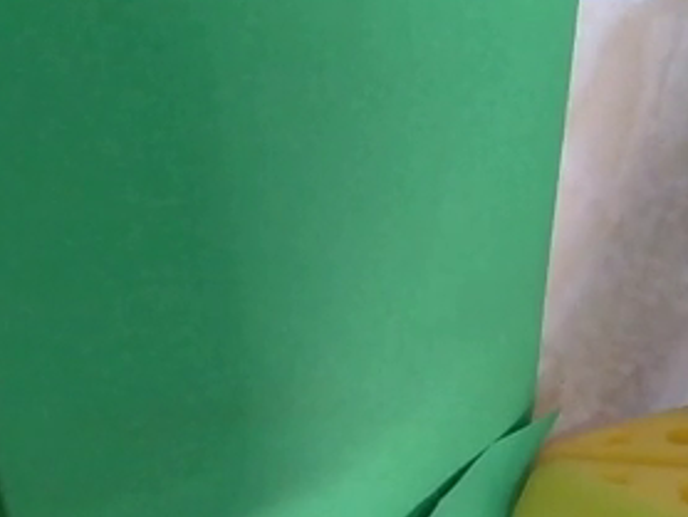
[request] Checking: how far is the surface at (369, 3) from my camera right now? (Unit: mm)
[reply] 98 millimetres
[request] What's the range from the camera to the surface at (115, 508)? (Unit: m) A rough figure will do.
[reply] 0.09 metres
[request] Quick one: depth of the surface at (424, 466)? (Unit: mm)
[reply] 131 millimetres
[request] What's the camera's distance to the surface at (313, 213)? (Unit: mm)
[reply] 100 millimetres
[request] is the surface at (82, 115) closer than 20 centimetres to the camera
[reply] yes
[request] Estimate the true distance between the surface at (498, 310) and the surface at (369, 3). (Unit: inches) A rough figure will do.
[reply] 2 inches
